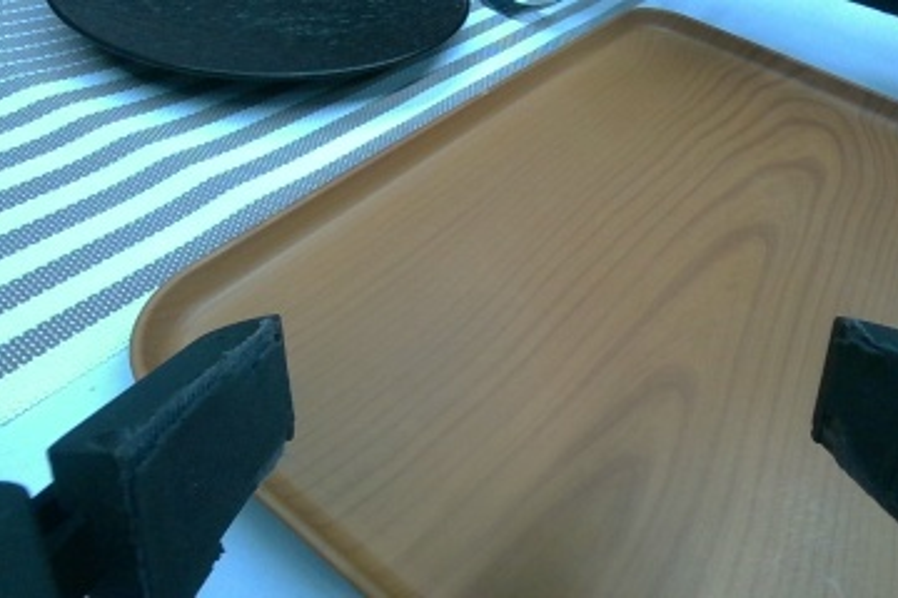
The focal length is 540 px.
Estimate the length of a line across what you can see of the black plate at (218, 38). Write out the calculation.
Physical size ≈ 15.4 cm
Edges: (96, 39), (442, 39)
Size in pixels = 442 - 96 = 346 px
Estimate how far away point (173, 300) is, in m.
0.163
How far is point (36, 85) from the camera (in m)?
0.238
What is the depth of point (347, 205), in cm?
20.9
